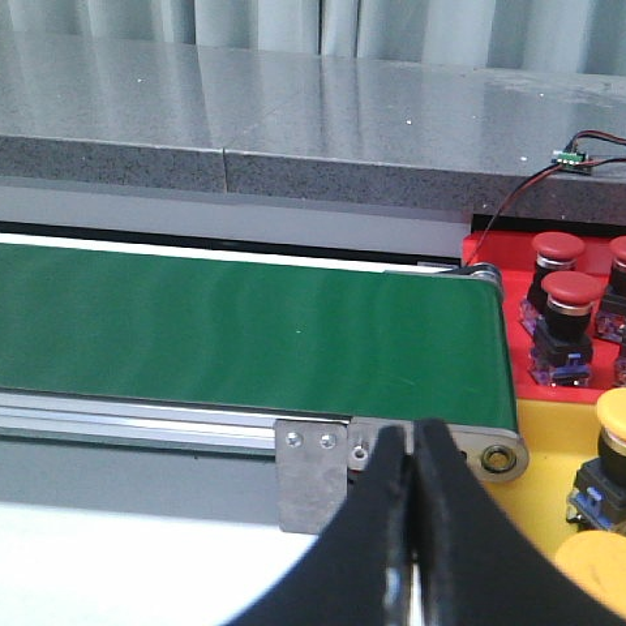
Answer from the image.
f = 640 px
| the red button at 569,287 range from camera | 0.397 m |
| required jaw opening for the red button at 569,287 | 0.036 m |
